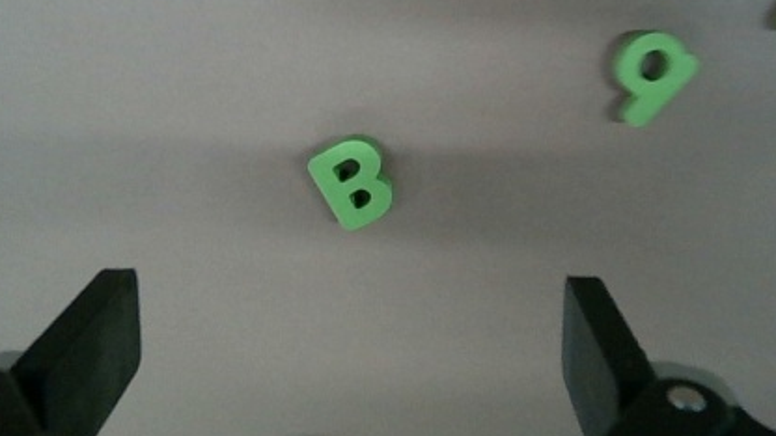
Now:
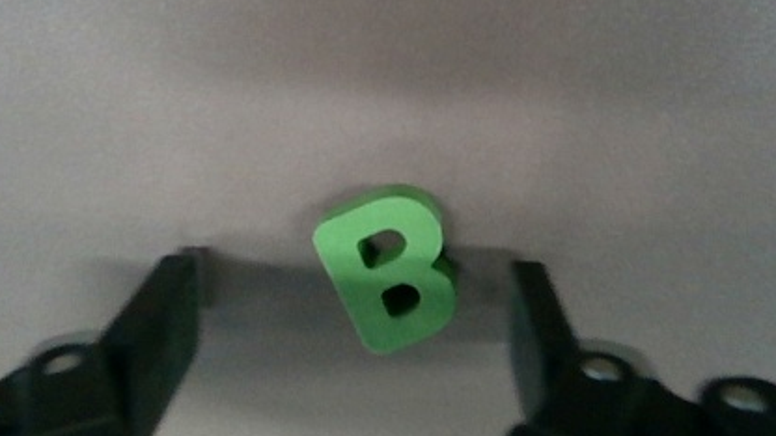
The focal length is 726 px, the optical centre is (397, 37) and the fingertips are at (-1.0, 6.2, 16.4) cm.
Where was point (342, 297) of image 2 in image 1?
[327, 199]
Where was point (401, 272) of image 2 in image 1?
[359, 183]
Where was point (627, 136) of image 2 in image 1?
[484, 97]
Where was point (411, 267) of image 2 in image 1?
[364, 179]
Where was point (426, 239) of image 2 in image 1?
[371, 163]
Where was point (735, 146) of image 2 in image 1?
[545, 98]
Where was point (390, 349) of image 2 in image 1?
[356, 227]
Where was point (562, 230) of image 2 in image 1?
[450, 152]
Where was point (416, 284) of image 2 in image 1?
[368, 188]
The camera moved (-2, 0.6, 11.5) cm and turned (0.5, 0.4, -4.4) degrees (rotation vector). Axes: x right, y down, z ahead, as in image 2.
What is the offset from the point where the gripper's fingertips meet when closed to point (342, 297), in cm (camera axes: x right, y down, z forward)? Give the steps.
In image 1: (327, 199)
Lens distortion: small
Corrected for the turn = (327, 199) rotated by (-0.5, -0.4, 4.4) degrees = (309, 200)
Parallax in y = 200 - 297 = -97 px
Pixels from centre = 200 - 37 = 163 px
Depth = (focal length * move down - pixels from centre * move ahead) / parallax = (726 * 0.6 - 163 * 11.5) / (-97) = (435.6 - 1874.5) / (-97) = -1438.9 / (-97) = 14.8 cm
Right of the camera = (x - centre x) * depth / focal length = (342 - 397) * 14.8 / 726 = -1.1 cm
Down from the camera = (y - centre y) * depth / focal length = (297 - 37) * 14.8 / 726 = 5.3 cm
From the fingertips = (right, down, depth) - fingertips = (-1.1, 5.3, 14.8) - (-1.0, 6.2, 16.4) = (-0.1, -0.9, -1.6) cm
Between the fingers? maybe
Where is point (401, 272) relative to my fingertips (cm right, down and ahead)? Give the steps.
In image 1: (359, 183)
Lens distortion: small
Corrected for the turn = (359, 183) rotated by (-0.5, -0.4, 4.4) degrees = (342, 186)
Parallax in y = 186 - 272 = -86 px
Pixels from centre = 186 - 37 = 149 px
Depth = (focal length * move down - pixels from centre * move ahead) / parallax = (726 * 0.6 - 149 * 11.5) / (-86) = (435.6 - 1713.5) / (-86) = -1277.9 / (-86) = 14.9 cm
Right of the camera = (x - centre x) * depth / focal length = (401 - 397) * 14.9 / 726 = 0.1 cm
Down from the camera = (y - centre y) * depth / focal length = (272 - 37) * 14.9 / 726 = 4.8 cm
From the fingertips = (right, down, depth) - fingertips = (0.1, 4.8, 14.9) - (-1.0, 6.2, 16.4) = (1.1, -1.4, -1.5) cm
Between the fingers? maybe
